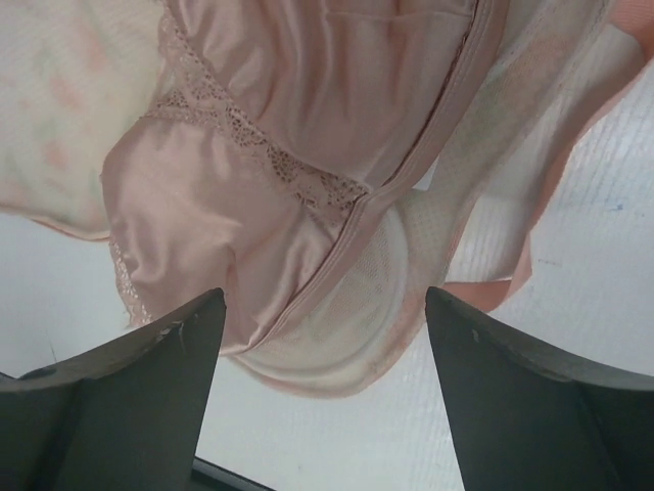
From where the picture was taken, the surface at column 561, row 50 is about 14 cm away.
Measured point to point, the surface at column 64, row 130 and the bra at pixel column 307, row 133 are 21 cm apart.
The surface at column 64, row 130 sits 26 cm from the camera.
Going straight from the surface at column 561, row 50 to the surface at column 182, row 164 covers 17 cm.
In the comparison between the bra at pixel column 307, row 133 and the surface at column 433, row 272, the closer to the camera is the bra at pixel column 307, row 133.
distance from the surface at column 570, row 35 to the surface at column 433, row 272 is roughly 12 cm
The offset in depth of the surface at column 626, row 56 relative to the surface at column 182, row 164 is -4 cm.
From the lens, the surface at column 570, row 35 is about 14 cm away.
